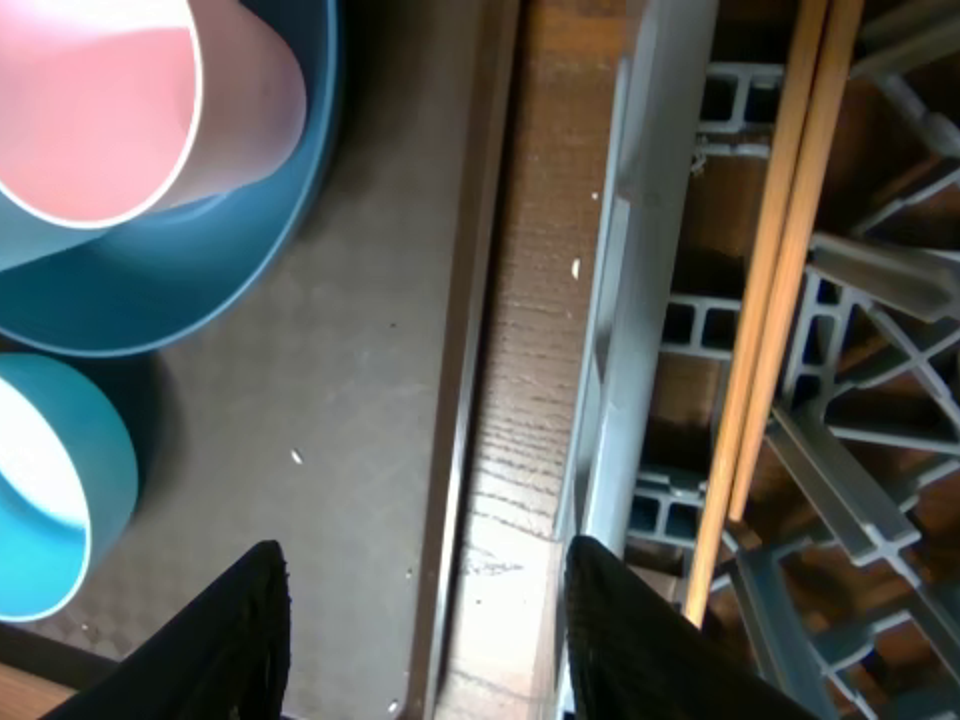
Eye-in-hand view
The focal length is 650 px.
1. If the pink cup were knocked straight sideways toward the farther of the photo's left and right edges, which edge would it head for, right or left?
Right.
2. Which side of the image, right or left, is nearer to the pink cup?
Left.
